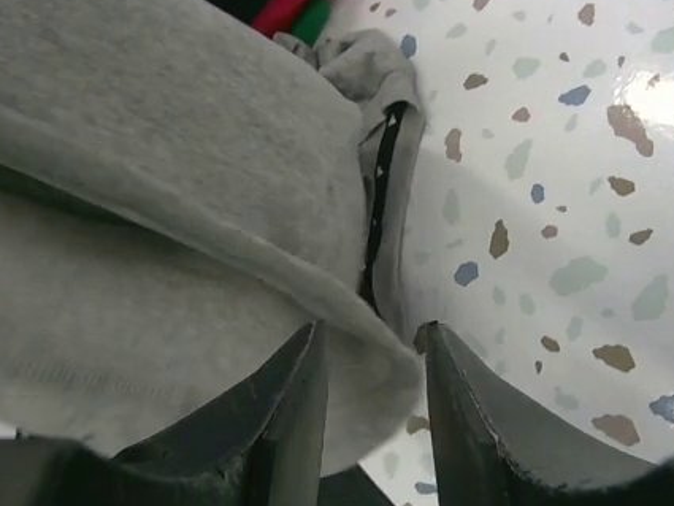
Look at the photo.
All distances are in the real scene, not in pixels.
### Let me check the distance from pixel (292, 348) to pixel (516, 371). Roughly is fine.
That's roughly 0.20 metres.

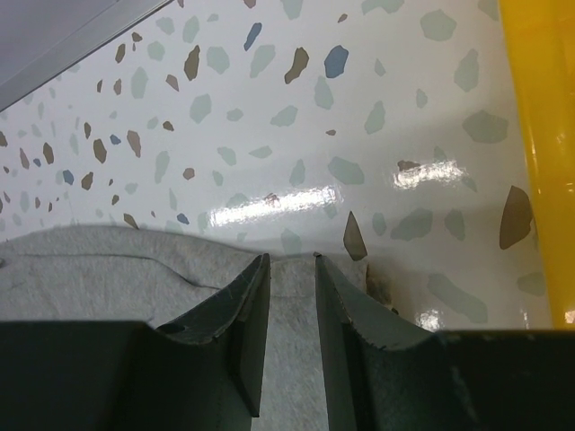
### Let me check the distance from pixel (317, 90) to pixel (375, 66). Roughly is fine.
That's roughly 0.03 metres.

